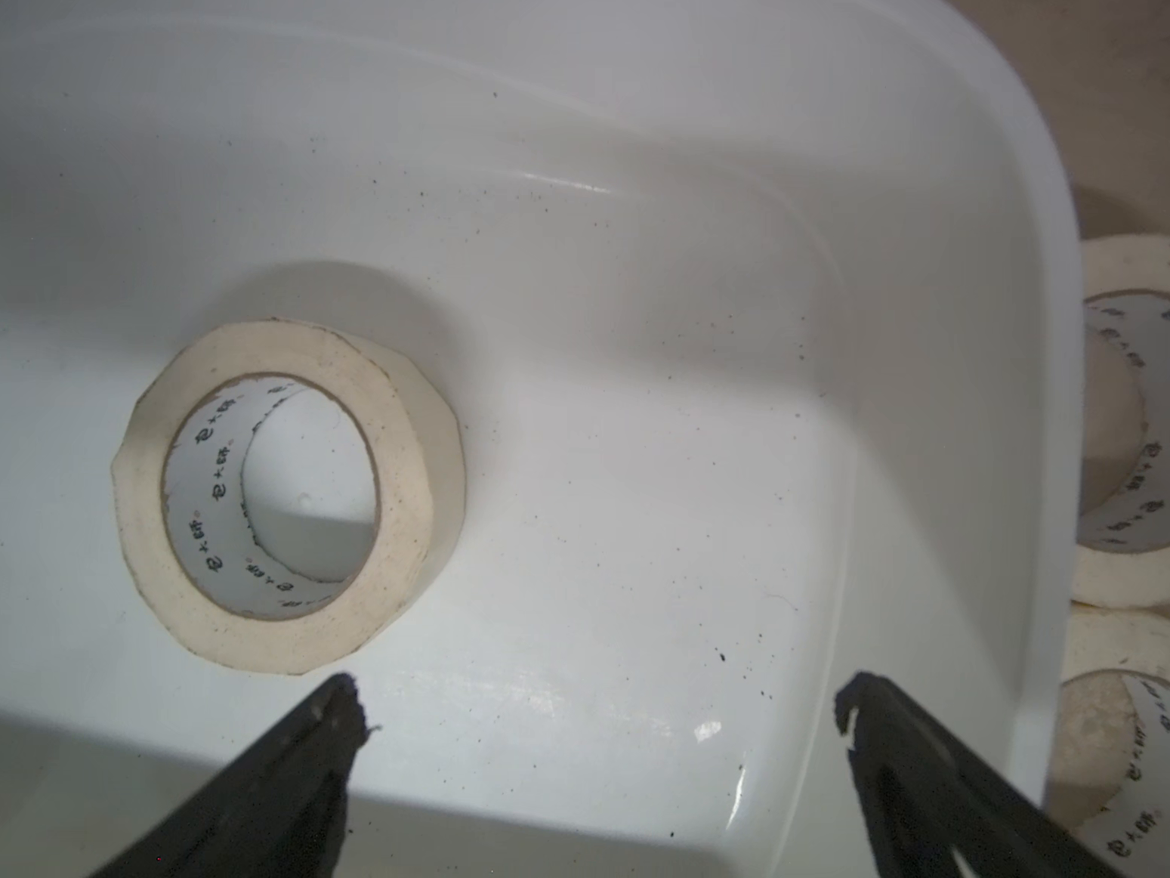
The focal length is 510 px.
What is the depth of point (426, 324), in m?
0.21
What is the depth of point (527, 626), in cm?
21.1
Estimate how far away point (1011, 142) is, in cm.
11.5
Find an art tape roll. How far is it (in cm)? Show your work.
Position in the image: (250, 615)
Endpoints: (164, 370), (402, 609)
Apparent size = sqrt((402 - 164)^2 + (609 - 370)^2) = 337 px
True size ≈ 11.6 cm
Distance from the camera = focal length * true size / apparent size = 510 * 11.6 / 337 = 17.6 cm
